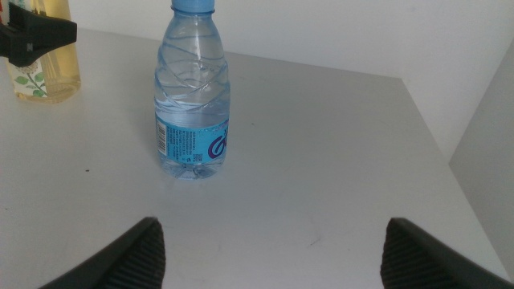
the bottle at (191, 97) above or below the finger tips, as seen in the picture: Above.
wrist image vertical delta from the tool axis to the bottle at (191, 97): Up 6 millimeters.
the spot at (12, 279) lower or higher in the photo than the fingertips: Lower.
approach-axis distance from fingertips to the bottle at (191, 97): 193 millimeters.
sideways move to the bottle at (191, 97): Left 60 millimeters.
